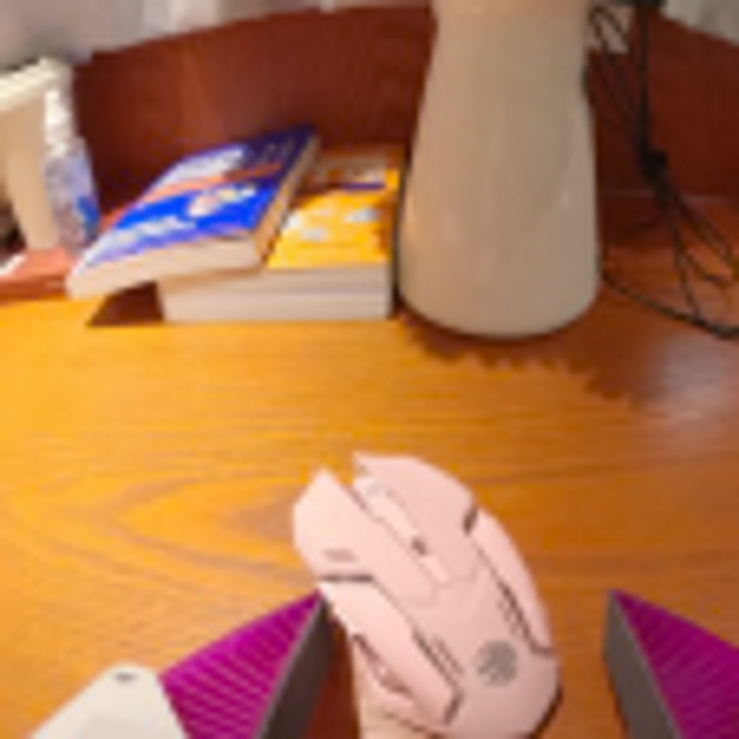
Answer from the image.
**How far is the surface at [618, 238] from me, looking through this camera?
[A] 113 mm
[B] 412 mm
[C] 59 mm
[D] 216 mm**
B

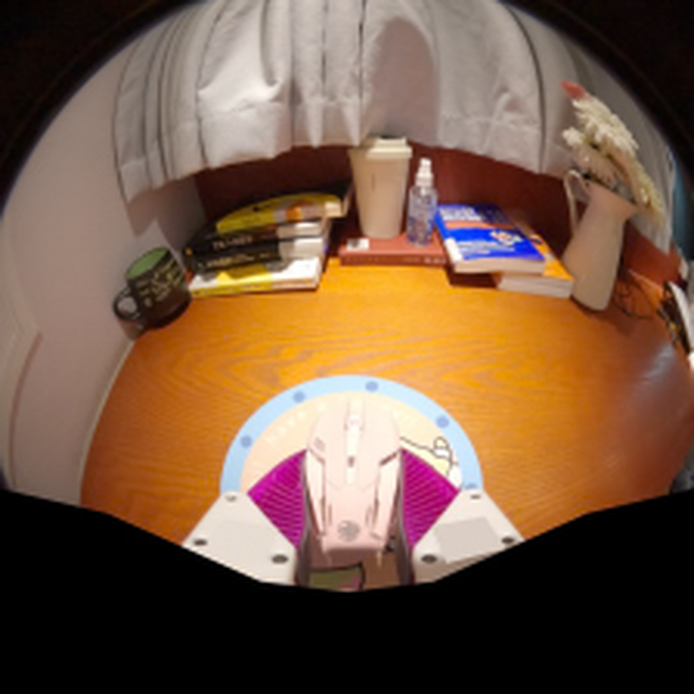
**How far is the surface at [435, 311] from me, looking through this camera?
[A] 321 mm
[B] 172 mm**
A

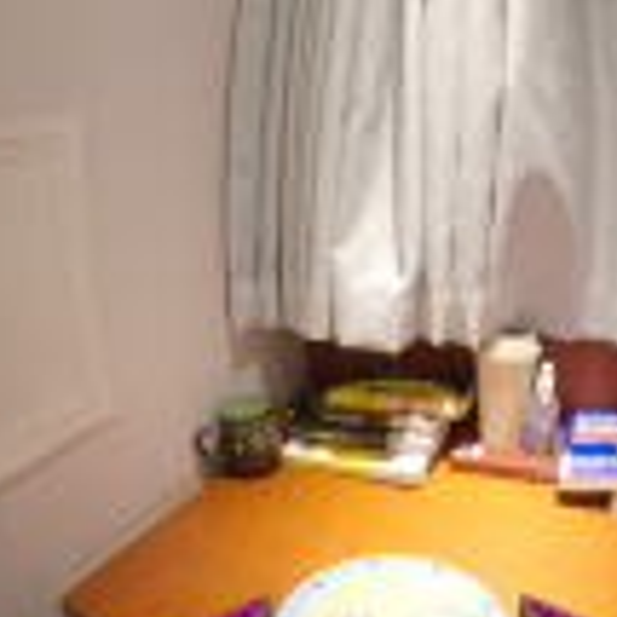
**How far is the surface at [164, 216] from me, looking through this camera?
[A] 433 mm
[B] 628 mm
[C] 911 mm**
B

